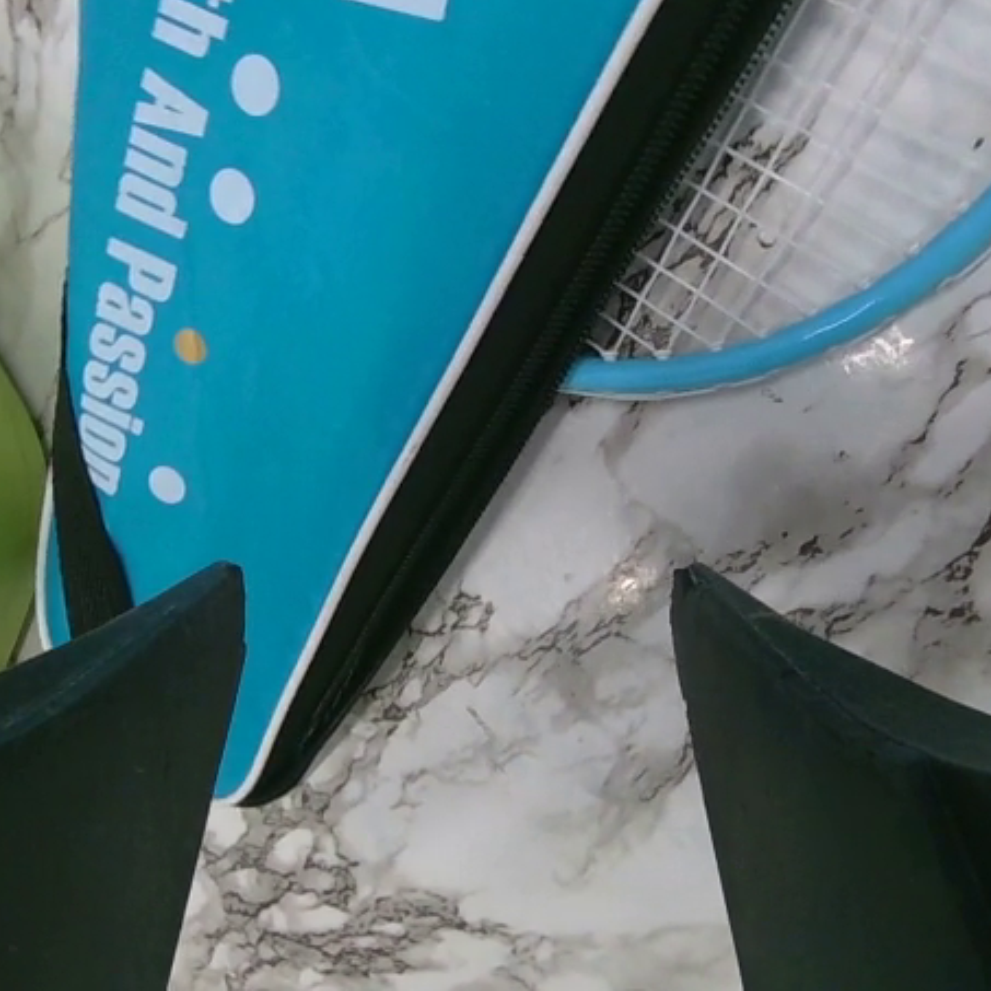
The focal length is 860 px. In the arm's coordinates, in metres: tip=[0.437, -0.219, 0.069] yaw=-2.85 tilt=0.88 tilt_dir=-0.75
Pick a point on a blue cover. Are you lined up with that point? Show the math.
Blue cover: pixel (327, 125)
Going straight down, the gripper lands at: (585, 531)
Gap right in the picture ≈ -0.043 m
Gap up in the picture ≈ 0.085 m
Picture right, in the arm's axes = (cos(yaw), sin(yaw)) = (cos(-2.85), sin(-2.85)) = (-0.958, -0.287)
Picture up, in the arm's axes = (-sin(yaw), cos(yaw)) = (0.287, -0.958)
Move = gap right × picture right + gap up × picture up = -0.043 × (-0.958, -0.287) + 0.085 × (0.287, -0.958) = (0.066, -0.069) m
Goal = tip + move = (0.437, -0.219) + (0.066, -0.069) = (0.503, -0.288) m
Length of the move = √(0.066² + (-0.069)²) = 0.095 m
Lined up (within 0.02 m)? 0.095 ≥ 0.02, so no
